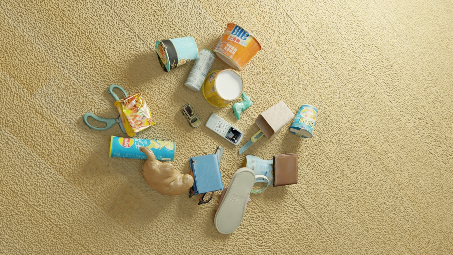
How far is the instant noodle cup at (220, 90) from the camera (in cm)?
115.4
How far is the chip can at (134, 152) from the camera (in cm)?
108.6
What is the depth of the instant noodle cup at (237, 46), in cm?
115.1
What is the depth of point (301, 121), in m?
1.22
